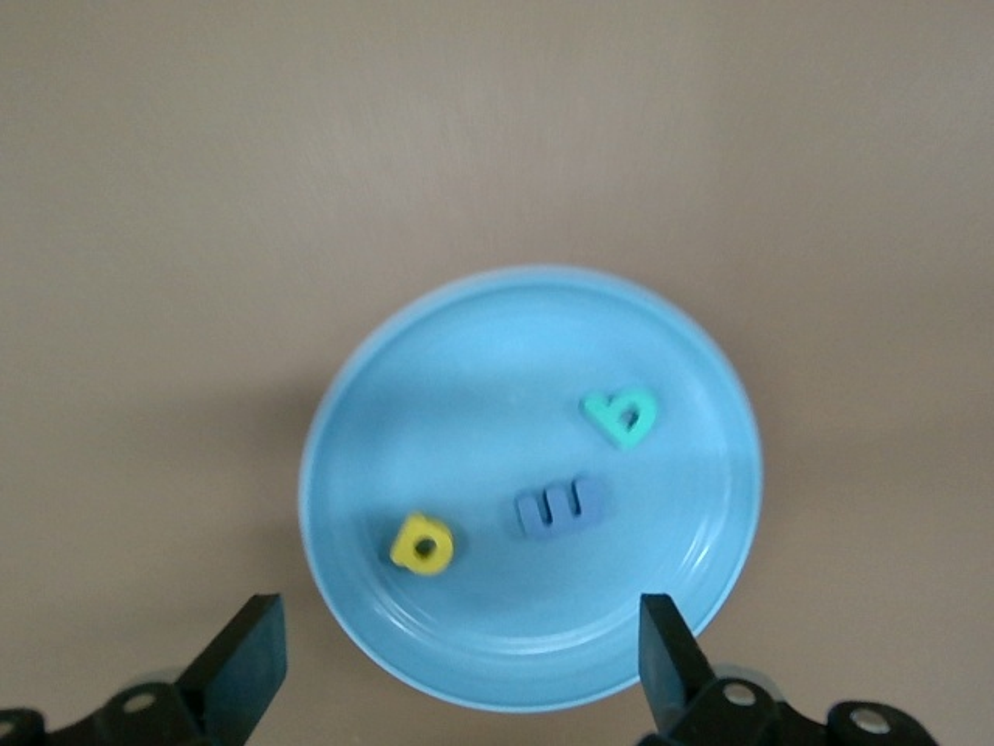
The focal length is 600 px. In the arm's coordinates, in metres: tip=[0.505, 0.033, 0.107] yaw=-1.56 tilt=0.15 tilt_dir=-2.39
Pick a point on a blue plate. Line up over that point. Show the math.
Blue plate: pixel (457, 415)
Where the gripper would land: (454, 472)
Gap right in the picture ≈ 0.002 m
Gap up in the picture ≈ 0.026 m
Picture right, in the arm's axes = (cos(yaw), sin(yaw)) = (cos(-1.56), sin(-1.56)) = (0.011, -1.000)
Picture up, in the arm's axes = (-sin(yaw), cos(yaw)) = (1.000, 0.011)
Move = gap right × picture right + gap up × picture up = 0.002 × (0.011, -1.000) + 0.026 × (1.000, 0.011) = (0.026, -0.002) m
Goal = tip + move = (0.505, 0.033) + (0.026, -0.002) = (0.531, 0.031) m
Length of the move = √(0.026² + (-0.002)²) = 0.026 m
Already lined up (within 0.02 m)? 0.026 ≥ 0.02, so no
